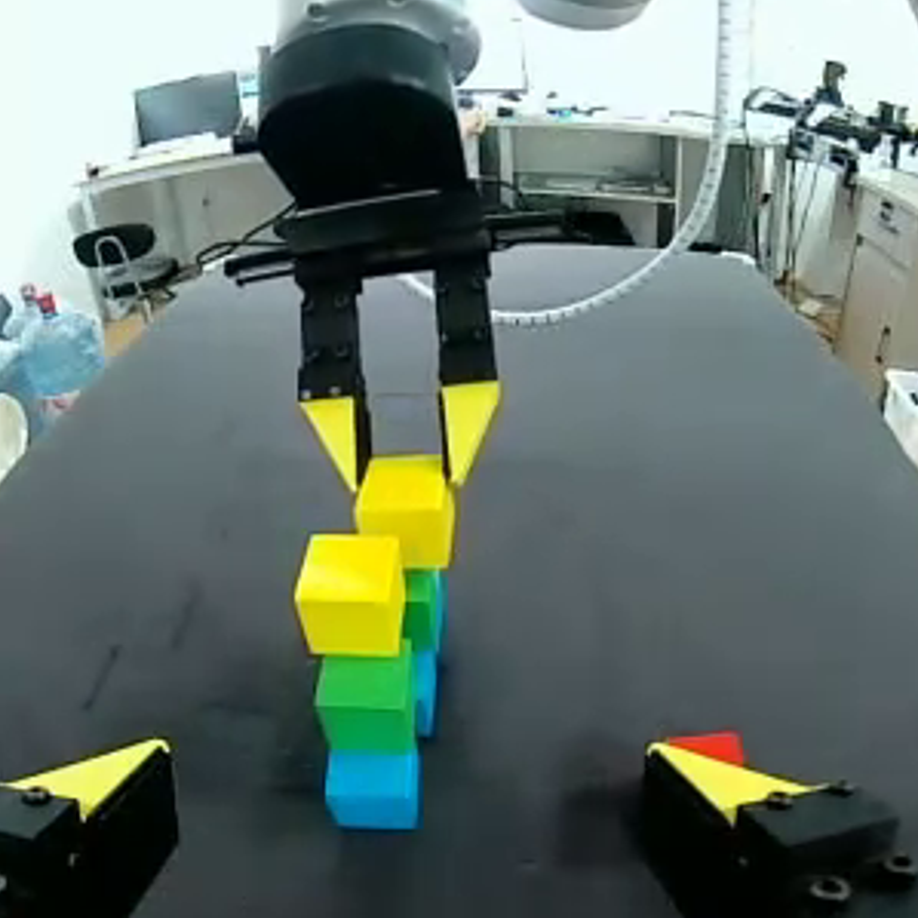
Would you mind estimating how wide the yellow cube at pixel (406, 501) is? Maybe 1.3 inches.
width of the green cube at pixel (363, 695)? My estimate is 1.2 inches.
